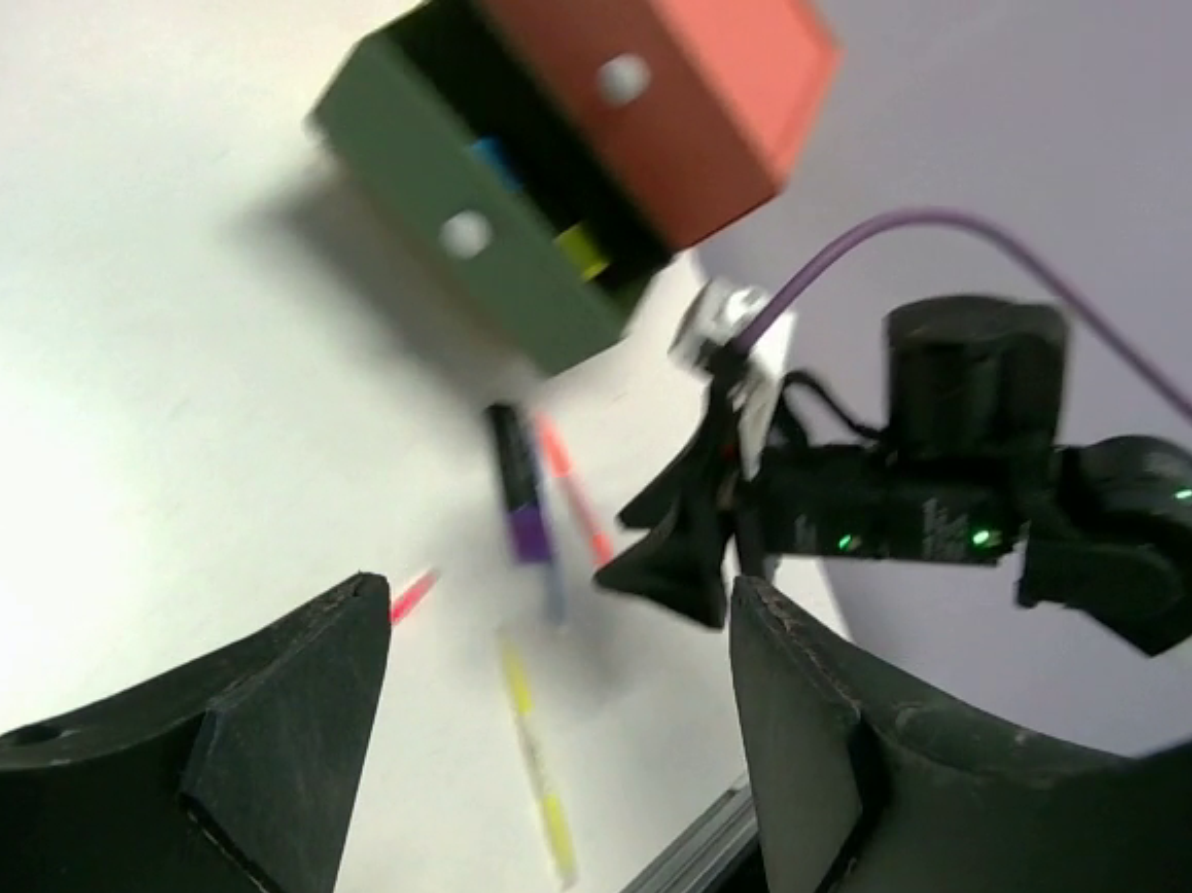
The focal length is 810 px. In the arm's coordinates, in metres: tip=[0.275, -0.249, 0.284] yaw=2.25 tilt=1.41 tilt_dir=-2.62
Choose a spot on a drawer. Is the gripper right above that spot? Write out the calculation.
Drawer: at (694, 93)
Spot straight below the gripper: (107, 753)
Gap right in the image ~ 0.130 m
Gap up in the image ~ 0.308 m
Image right, in the arm's axes = (cos(yaw), sin(yaw)) = (cos(2.25), sin(2.25)) = (-0.628, 0.778)
Image up, in the arm's axes = (-sin(yaw), cos(yaw)) = (-0.778, -0.628)
Move = gap right * image right + gap up * image up = 0.130 * (-0.628, 0.778) + 0.308 * (-0.778, -0.628) = (-0.321, -0.092) m
New position = tip + move = (0.275, -0.249) + (-0.321, -0.092) = (-0.046, -0.341) m
Length of the move = sqrt((-0.321)**2 + (-0.092)**2) = 0.334 m
Lined up (within 0.02 m)? 0.334 >= 0.02, so no
